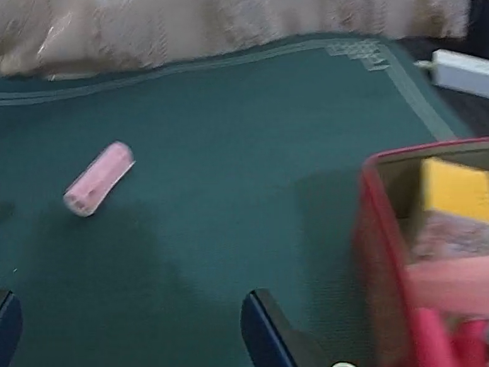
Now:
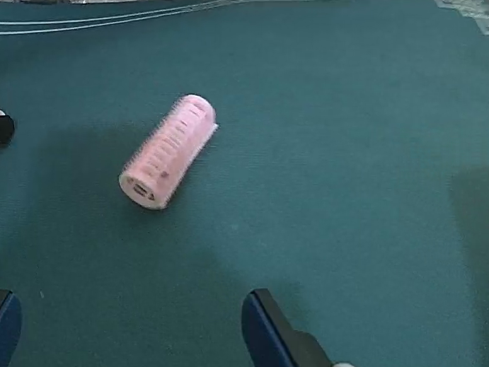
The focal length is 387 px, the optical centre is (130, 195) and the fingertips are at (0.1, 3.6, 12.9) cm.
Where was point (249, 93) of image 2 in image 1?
[165, 139]
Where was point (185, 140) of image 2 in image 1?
[107, 170]
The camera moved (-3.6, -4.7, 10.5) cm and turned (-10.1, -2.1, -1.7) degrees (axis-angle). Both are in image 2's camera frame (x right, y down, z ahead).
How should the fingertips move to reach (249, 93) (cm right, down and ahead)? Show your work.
Match in image 1: (165, 139)
Lens distortion: too large to triangulate
Depth ≈ 25.0 cm
Right of the camera ≈ 8.2 cm
Down from the camera ≈ -7.0 cm
Offset = (right, down, depth) − fingertips = (8.2, -7.0, 25.0) − (0.1, 3.6, 12.9) = (8.1, -10.6, 12.1) cm
Between the fingers? no
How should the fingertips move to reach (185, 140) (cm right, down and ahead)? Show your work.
Match in image 1: (107, 170)
Lens distortion: small
Without the rotation = (107, 170) rotated by (10.1, 2.1, 1.7) degrees = (123, 100)
Disparity in x = 123 − 185 = -62 px
Pixels from centre = 123 − 130 = -7 px
Depth = (focal length × move right − pixels from centre × move ahead) / disparity = (387 × (-3.6) − (-7) × 10.5) / (-62) = (-1393.2 − (-73.5)) / (-62) = -1319.7 / (-62) = 21.3 cm
Right of the camera = (x − centre x) × depth / focal length = (185 − 130) × 21.3 / 387 = 3.0 cm
Down from the camera = (y − centre y) × depth / focal length = (140 − 195) × 21.3 / 387 = -3.0 cm
Offset = (right, down, depth) − fingertips = (3.0, -3.0, 21.3) − (0.1, 3.6, 12.9) = (2.9, -6.6, 8.4) cm
Between the fingers? no
